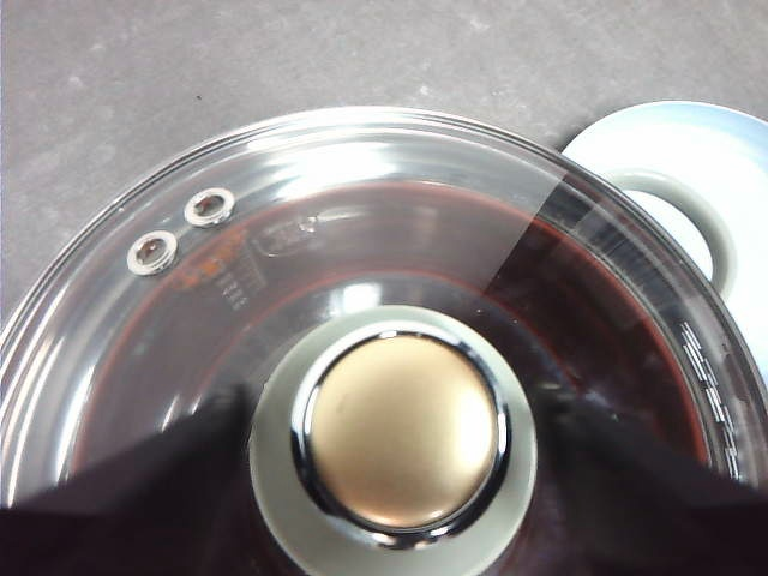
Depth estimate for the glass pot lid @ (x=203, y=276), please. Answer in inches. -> 7.3 inches.
